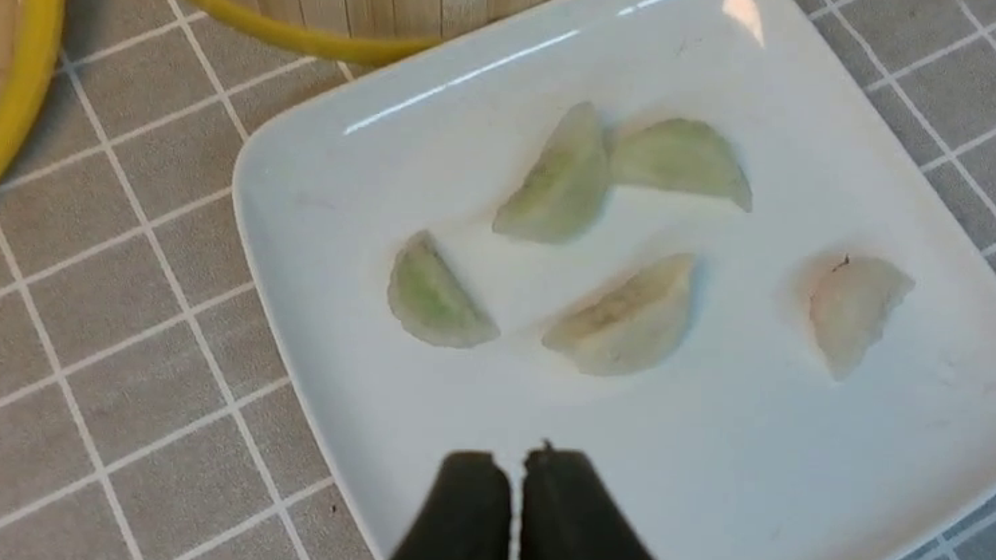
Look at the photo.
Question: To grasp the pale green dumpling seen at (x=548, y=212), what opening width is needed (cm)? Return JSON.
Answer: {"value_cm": 2.9}

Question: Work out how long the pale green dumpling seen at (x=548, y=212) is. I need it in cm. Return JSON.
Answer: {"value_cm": 4.8}

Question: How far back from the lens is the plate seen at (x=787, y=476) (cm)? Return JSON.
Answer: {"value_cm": 41.2}

